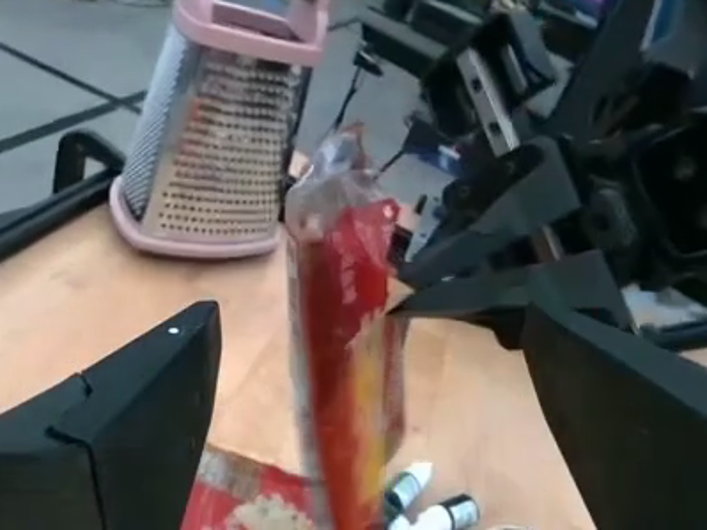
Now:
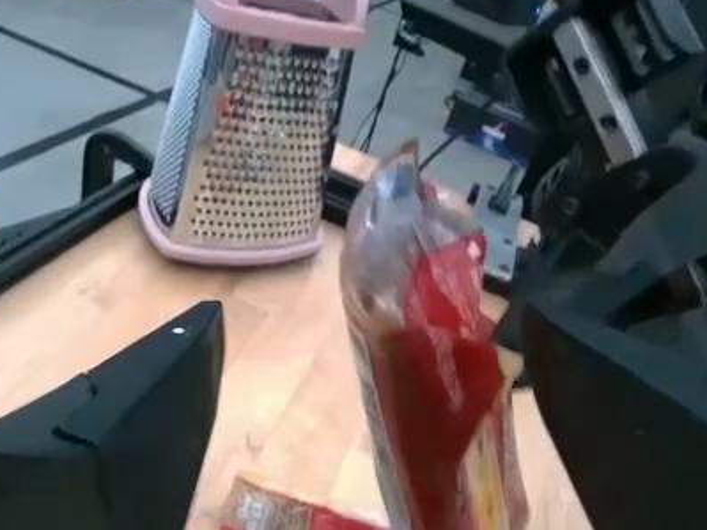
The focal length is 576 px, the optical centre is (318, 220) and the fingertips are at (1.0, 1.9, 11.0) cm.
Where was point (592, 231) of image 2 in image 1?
[476, 208]
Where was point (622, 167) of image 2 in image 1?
[499, 160]
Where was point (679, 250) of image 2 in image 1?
[531, 218]
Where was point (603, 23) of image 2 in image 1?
[491, 54]
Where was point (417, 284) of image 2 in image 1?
[339, 225]
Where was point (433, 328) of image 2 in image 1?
[343, 250]
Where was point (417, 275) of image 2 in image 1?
[341, 221]
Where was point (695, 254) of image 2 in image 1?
[542, 221]
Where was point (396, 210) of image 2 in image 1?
[333, 171]
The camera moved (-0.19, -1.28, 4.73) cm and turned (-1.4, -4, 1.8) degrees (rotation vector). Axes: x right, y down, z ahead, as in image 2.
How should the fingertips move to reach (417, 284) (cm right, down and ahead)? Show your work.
Match in image 1: (339, 225)
Lens distortion: small
With the camera's turn undone = (339, 225) rotated by (1.4, 4, -1.8) degrees = (379, 210)
Shift in y = 210 - 284 = -74 px
Pixels from centre = 210 - 220 = -10 px
Depth = (focal length * move down - pixels from centre * move ahead) / shift = (576 * (-1.28) - (-10) * 4.73) / (-74) = (-737.28 - (-47.3)) / (-74) = -689.98 / (-74) = 9.3 cm
Right of the camera = (x - centre x) * depth / focal length = (417 - 318) * 9.3 / 576 = 1.6 cm
Down from the camera = (y - centre y) * depth / focal length = (284 - 220) * 9.3 / 576 = 1.0 cm
Offset = (right, down, depth) - fingertips = (1.6, 1.0, 9.3) - (1.0, 1.9, 11.0) = (0.6, -0.9, -1.7) cm
Between the fingers? maybe
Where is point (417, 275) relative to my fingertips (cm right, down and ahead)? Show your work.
Match in image 1: (341, 221)
Lens distortion: small
With the camera's turn undone = (341, 221) rotated by (1.4, 4, -1.8) degrees = (381, 206)
Shift in y = 206 - 275 = -69 px
Pixels from centre = 206 - 220 = -14 px
Depth = (focal length * move down - pixels from centre * move ahead) / shift = (576 * (-1.28) - (-14) * 4.73) / (-69) = (-737.28 - (-66.22)) / (-69) = -671.06 / (-69) = 9.7 cm
Right of the camera = (x - centre x) * depth / focal length = (417 - 318) * 9.7 / 576 = 1.7 cm
Down from the camera = (y - centre y) * depth / focal length = (275 - 220) * 9.7 / 576 = 0.9 cm
Offset = (right, down, depth) - fingertips = (1.7, 0.9, 9.7) - (1.0, 1.9, 11.0) = (0.7, -1.0, -1.3) cm
Between the fingers? maybe
